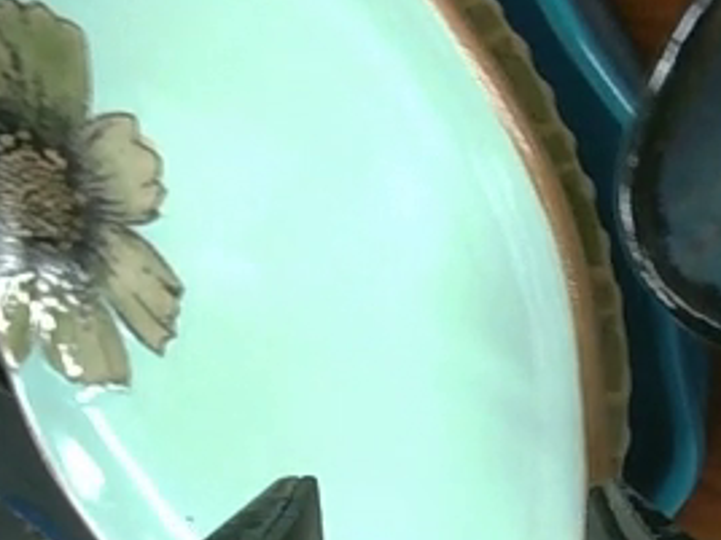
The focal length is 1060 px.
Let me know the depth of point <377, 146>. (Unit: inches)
7.3
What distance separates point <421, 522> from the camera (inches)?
8.2
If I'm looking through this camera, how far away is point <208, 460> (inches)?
10.4
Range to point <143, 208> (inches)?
9.9
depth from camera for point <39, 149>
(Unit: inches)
10.5
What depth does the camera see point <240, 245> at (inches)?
9.0
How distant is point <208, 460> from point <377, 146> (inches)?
4.4
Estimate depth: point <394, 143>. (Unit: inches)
7.1
